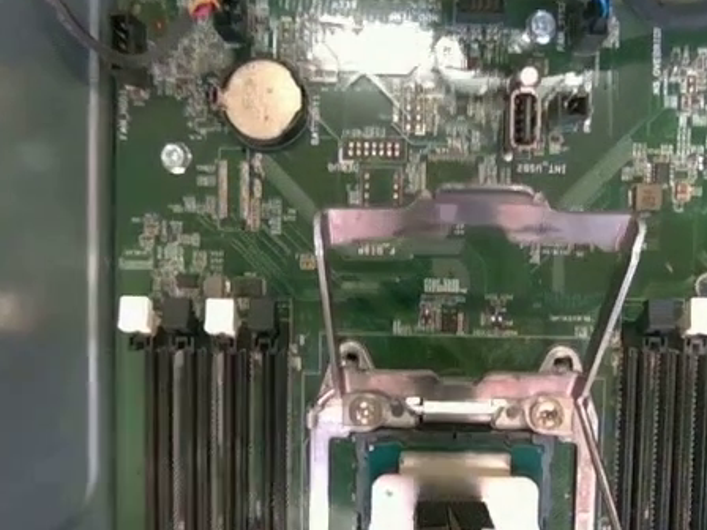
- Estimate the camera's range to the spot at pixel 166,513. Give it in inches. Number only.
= 6.7
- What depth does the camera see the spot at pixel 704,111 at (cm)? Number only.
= 15.9
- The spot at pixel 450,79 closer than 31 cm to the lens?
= Yes
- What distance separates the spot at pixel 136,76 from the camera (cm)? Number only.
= 17.3
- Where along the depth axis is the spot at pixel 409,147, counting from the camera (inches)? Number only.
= 6.6
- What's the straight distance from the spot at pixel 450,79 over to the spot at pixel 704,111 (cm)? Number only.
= 6.8
